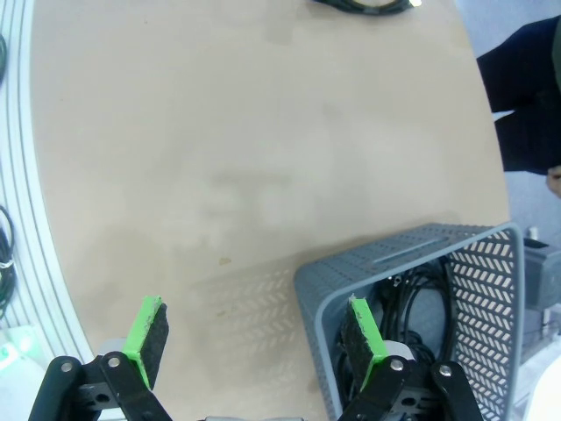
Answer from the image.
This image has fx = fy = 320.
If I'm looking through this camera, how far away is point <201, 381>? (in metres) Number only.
0.334
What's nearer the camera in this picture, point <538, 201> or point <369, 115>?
point <369, 115>
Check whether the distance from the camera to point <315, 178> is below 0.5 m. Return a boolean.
true
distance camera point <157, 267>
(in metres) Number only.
0.320
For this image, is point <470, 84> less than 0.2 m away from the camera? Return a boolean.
false
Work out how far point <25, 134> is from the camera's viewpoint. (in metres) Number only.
0.286
